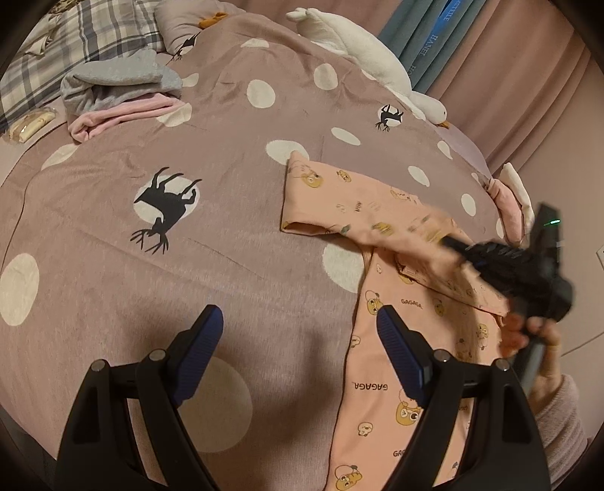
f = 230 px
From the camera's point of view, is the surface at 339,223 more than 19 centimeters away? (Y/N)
Y
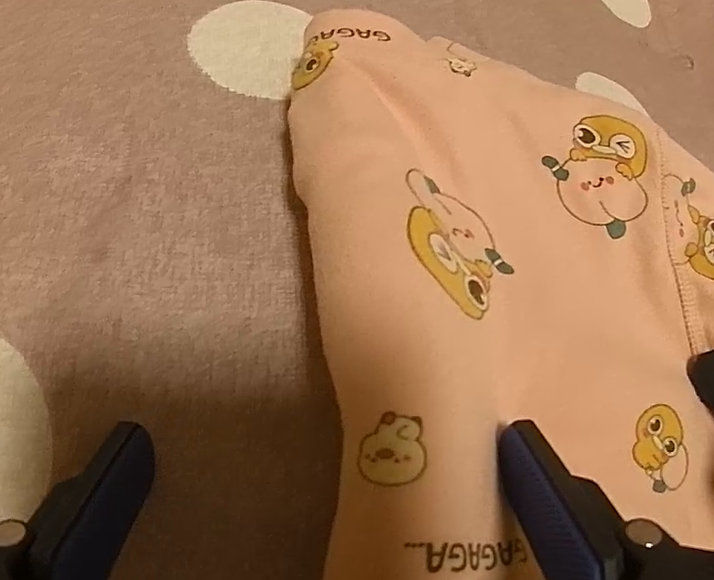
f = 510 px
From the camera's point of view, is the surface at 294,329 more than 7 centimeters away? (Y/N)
Y
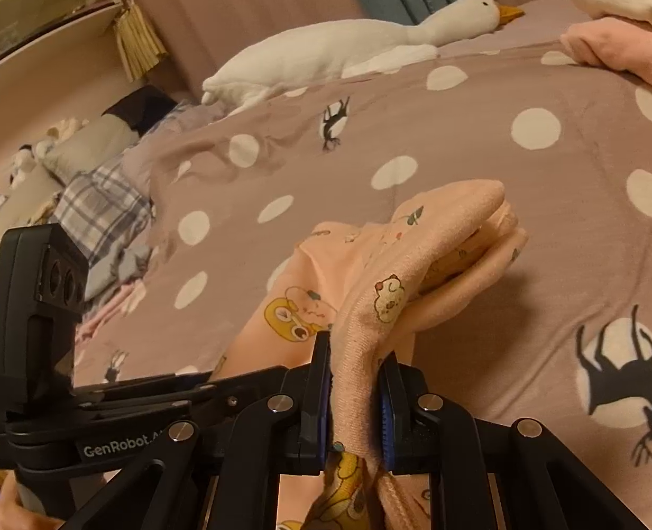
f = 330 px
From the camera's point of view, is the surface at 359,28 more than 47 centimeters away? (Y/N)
Y
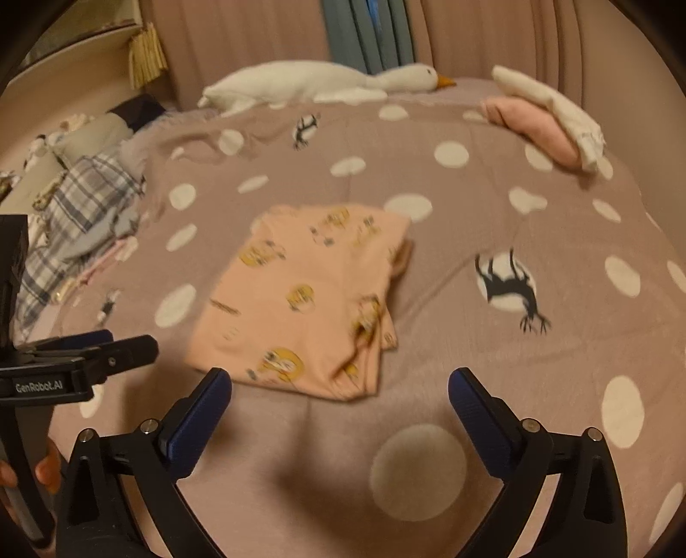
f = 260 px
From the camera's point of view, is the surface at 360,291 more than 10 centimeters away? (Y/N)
Y
